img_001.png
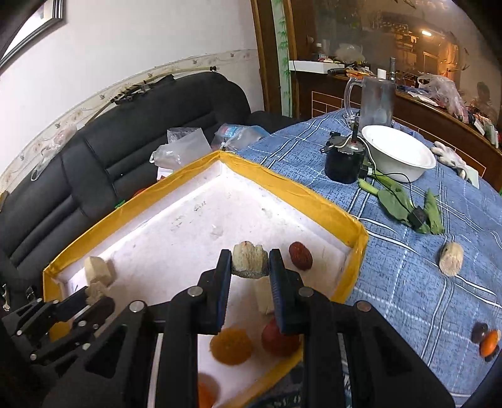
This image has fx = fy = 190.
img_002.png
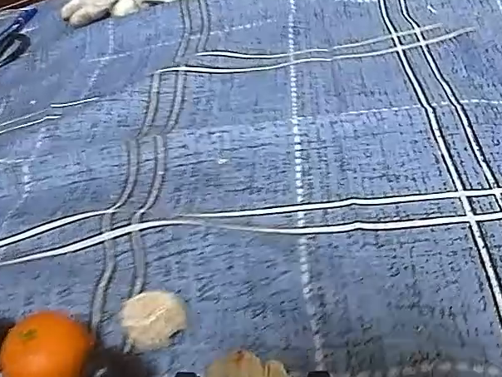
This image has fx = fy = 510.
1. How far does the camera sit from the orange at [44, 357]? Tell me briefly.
From the lens, the orange at [44, 357] is about 16.5 cm away.
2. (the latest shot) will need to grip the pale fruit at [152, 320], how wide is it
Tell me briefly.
To grasp the pale fruit at [152, 320], the gripper must open about 2.5 cm.
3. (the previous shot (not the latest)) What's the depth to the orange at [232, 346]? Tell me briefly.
Looking through the camera, the orange at [232, 346] is about 11.1 cm away.
